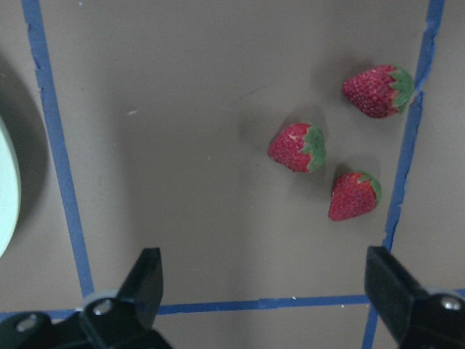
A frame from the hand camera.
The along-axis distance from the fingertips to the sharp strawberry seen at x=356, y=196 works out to 2.5 in.
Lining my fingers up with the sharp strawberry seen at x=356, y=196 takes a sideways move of 2.5 in to the right.
